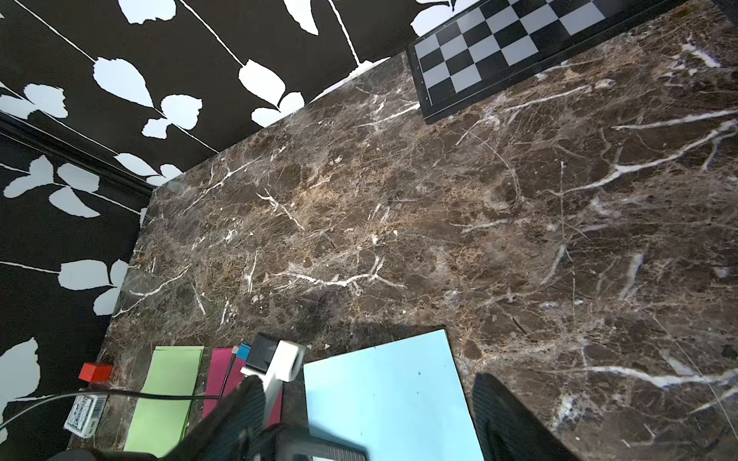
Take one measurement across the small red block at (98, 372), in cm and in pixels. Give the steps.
Actual span: about 5.8 cm
Edge pixels: (81, 371), (110, 374)
Apparent span = sqrt((110 - 81)^2 + (374 - 371)^2) = 29 px
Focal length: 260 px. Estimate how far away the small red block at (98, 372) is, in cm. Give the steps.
Depth = focal length * actual span / apparent span = 260 * 5.8 / 29 = 52.0 cm
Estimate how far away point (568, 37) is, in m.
0.29
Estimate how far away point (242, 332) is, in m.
0.41
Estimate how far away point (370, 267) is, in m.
0.34
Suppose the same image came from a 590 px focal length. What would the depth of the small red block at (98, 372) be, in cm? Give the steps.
Depth = focal length * actual span / apparent span = 590 * 5.8 / 29 = 118.0 cm
